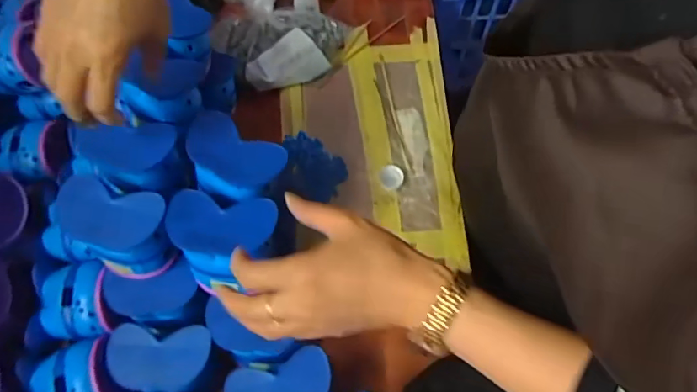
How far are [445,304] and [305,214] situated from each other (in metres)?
0.119

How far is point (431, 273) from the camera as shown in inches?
12.27

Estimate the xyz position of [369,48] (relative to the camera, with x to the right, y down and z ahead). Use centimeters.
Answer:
(3.0, -21.1, 68.4)

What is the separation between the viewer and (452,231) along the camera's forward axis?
571mm

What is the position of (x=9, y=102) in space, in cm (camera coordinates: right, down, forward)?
(-44.4, -12.3, 62.6)

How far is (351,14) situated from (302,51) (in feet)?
0.437

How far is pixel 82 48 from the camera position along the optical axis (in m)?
0.345

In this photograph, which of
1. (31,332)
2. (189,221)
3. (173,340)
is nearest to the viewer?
(189,221)

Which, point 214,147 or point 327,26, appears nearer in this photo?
point 214,147

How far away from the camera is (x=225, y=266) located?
429 millimetres

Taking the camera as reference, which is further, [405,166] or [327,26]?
[327,26]

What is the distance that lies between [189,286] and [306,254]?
0.222m

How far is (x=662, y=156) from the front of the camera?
15.7 centimetres

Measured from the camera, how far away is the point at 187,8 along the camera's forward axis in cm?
52.2

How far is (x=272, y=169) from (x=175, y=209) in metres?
0.093

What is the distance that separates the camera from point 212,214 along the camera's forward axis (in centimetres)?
42.7

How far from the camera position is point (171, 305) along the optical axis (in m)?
0.491

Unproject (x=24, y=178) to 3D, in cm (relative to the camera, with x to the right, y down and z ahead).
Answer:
(-39.3, -2.1, 58.0)

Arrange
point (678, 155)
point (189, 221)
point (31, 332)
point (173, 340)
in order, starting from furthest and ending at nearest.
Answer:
point (31, 332), point (173, 340), point (189, 221), point (678, 155)

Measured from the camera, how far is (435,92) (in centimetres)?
64.7

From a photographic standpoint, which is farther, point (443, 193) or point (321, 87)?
point (321, 87)

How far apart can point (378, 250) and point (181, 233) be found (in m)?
0.195

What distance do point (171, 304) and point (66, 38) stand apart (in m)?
0.269
